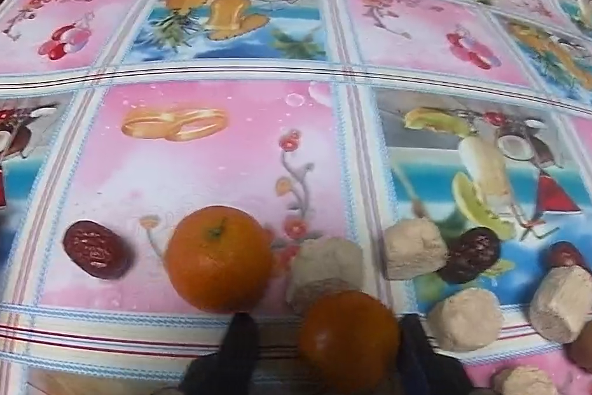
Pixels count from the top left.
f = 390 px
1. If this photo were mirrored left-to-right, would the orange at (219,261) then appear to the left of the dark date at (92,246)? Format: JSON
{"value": "yes"}
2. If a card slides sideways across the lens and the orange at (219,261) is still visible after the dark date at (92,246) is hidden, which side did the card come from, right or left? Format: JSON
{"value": "left"}
